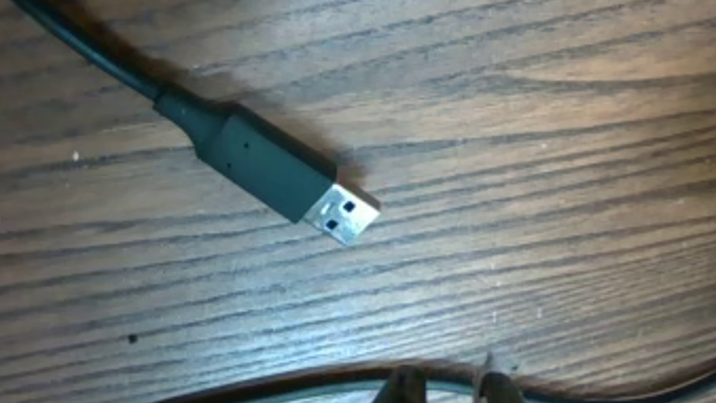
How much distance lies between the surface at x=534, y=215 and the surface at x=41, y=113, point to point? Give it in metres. They're about 0.110 m apart.
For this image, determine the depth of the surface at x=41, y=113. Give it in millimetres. Maybe 139 mm.
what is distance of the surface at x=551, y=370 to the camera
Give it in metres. Its depth is about 0.190 m.
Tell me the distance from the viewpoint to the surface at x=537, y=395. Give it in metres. Looks like 0.192 m.
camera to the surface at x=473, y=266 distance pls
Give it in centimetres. Depth: 17.1 cm.
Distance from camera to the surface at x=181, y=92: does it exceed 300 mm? No.
